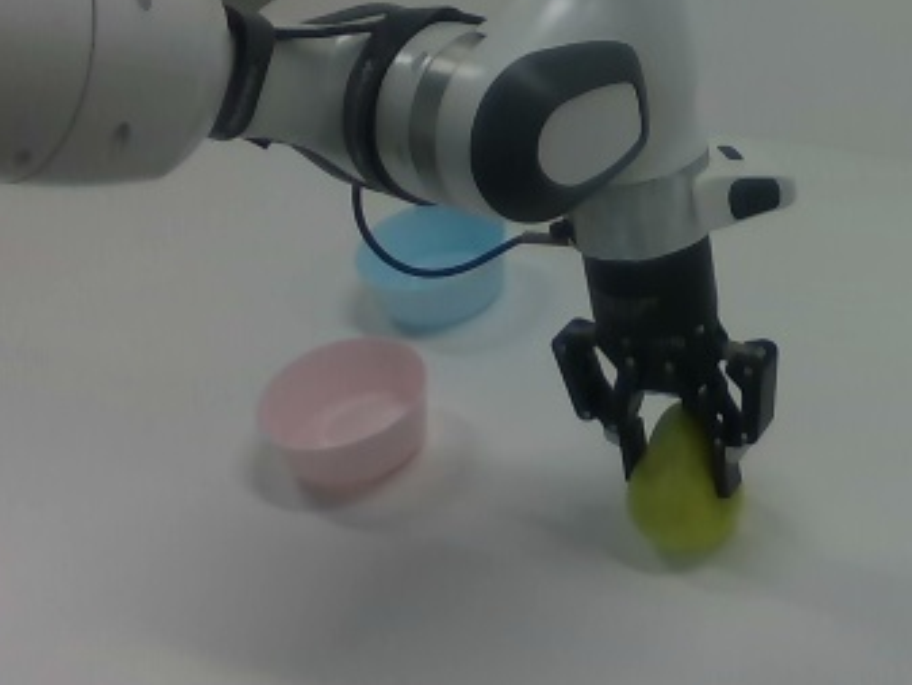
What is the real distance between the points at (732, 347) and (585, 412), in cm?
11.4
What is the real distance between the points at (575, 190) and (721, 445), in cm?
22.6
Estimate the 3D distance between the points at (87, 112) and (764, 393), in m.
0.463
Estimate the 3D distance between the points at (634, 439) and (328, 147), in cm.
28.2
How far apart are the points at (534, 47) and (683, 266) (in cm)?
17.5
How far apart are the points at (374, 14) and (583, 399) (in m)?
0.275
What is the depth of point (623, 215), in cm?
89.0
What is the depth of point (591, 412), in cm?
100.9
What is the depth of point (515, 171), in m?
0.795
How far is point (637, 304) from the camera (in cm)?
92.2
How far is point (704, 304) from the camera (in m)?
0.942
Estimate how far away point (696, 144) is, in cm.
90.2
